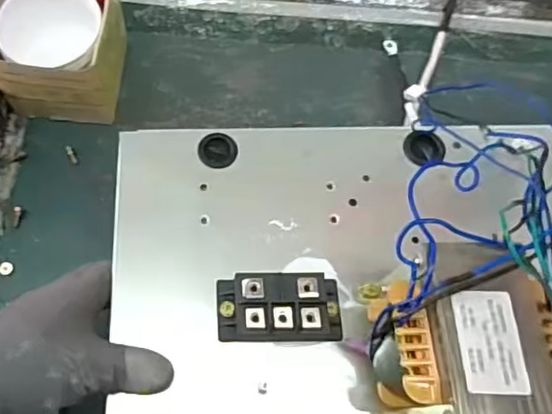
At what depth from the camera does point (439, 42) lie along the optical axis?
2.021ft

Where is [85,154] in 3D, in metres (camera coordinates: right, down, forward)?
(-0.190, -0.053, 0.529)

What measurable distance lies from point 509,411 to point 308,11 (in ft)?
1.473

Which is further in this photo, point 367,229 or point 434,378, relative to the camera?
point 367,229

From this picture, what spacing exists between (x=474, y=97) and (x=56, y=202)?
43.1 cm

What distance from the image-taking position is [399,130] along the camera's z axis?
1.459ft

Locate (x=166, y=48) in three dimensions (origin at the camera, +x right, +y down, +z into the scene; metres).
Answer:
(-0.118, -0.170, 0.574)

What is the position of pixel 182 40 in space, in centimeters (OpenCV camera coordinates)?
(-10.1, -18.0, 58.0)

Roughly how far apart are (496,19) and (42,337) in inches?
22.19

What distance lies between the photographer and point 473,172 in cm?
37.9

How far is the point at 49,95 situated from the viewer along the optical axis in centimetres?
47.7

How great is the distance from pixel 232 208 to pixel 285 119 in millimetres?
194

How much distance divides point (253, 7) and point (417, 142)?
269 mm

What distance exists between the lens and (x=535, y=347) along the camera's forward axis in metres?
0.310

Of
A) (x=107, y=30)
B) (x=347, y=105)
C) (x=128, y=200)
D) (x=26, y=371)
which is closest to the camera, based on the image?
(x=26, y=371)

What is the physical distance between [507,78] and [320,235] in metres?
0.331

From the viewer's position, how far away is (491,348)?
307mm

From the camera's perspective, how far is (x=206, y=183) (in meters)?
0.412

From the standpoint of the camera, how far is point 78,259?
1.637ft

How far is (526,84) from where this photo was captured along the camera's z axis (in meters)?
0.621

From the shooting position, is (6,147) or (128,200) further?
(6,147)

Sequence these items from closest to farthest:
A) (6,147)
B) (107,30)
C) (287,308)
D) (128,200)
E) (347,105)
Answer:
1. (287,308)
2. (128,200)
3. (107,30)
4. (6,147)
5. (347,105)

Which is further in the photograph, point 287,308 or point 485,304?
point 287,308
